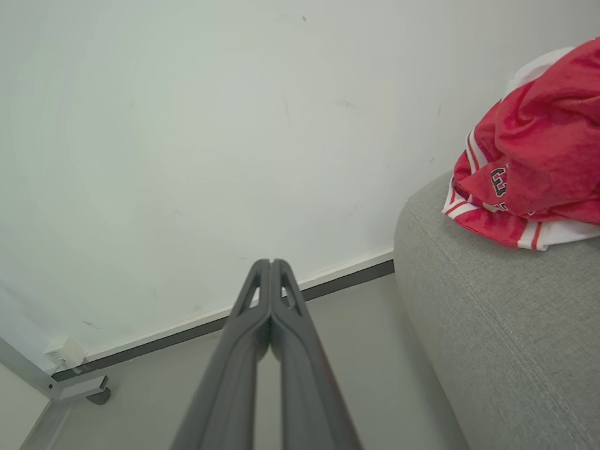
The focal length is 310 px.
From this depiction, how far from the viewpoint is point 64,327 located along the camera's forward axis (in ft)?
2.75

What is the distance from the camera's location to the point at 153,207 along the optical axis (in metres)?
0.68

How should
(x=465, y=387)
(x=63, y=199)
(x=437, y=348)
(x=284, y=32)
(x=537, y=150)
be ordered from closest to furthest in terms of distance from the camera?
(x=537, y=150) → (x=465, y=387) → (x=437, y=348) → (x=284, y=32) → (x=63, y=199)

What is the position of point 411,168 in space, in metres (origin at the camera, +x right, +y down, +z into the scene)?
(0.229, -0.116, 0.664)

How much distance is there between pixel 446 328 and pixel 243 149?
485 millimetres

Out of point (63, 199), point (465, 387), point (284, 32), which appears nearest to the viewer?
point (465, 387)

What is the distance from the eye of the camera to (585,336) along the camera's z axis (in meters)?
0.20

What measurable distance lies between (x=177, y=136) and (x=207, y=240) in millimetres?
243

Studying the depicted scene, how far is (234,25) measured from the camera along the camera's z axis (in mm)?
528

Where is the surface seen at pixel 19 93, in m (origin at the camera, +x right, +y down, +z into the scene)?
(-0.534, -0.254, 0.547)

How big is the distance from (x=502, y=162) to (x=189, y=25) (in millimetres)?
516

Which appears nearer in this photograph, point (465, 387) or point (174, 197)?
point (465, 387)

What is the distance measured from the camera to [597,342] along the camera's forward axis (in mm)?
189

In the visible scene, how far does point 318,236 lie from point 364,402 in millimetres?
360

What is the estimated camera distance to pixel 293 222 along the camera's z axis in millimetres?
710

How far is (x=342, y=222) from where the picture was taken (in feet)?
2.35

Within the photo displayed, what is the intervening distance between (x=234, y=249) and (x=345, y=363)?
36.0cm

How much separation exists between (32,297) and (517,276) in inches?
42.50

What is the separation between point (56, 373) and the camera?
2.898 feet

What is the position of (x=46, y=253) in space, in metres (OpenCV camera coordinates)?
(-0.643, 0.070, 0.717)

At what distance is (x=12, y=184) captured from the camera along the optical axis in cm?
63.0

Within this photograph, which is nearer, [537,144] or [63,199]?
[537,144]

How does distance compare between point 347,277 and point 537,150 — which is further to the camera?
point 347,277
